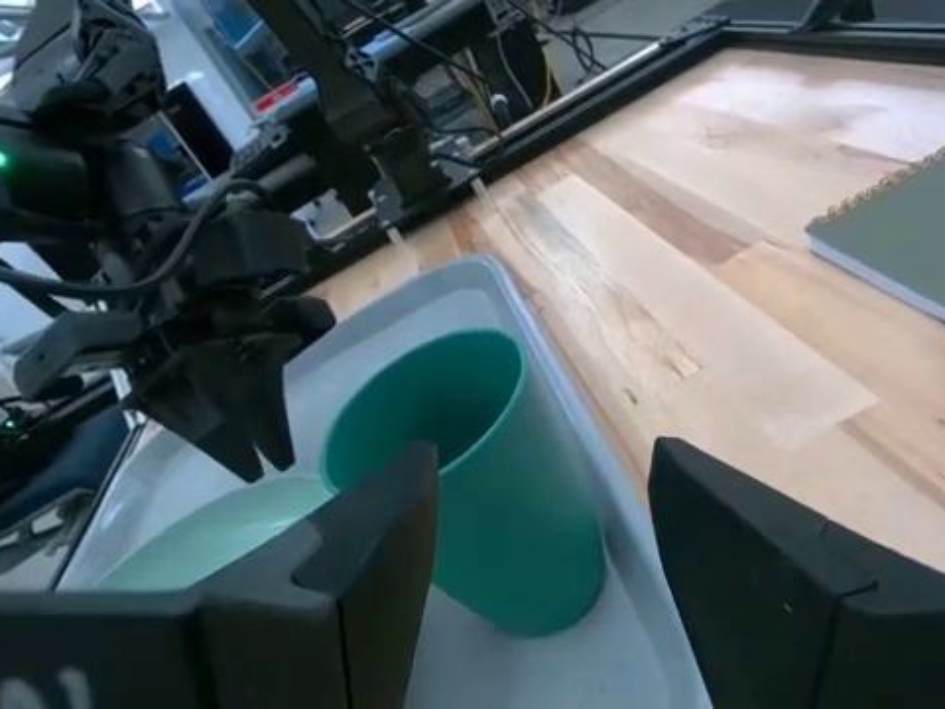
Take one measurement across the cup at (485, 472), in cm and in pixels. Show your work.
Actual span ≈ 12.1 cm
Edge pixels: (379, 374), (603, 581)
Span in pixels = sqrt((603 - 379)^2 + (581 - 374)^2) = 305 px
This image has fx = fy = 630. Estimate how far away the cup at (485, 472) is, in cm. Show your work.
Distance = focal length * actual span / span in pixels = 630 * 12.1 / 305 = 25.0 cm
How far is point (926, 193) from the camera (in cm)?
32.9
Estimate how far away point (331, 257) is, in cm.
75.0
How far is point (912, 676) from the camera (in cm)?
4.8
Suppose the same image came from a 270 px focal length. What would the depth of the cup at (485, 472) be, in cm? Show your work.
Distance = focal length * actual span / span in pixels = 270 * 12.1 / 305 = 10.7 cm
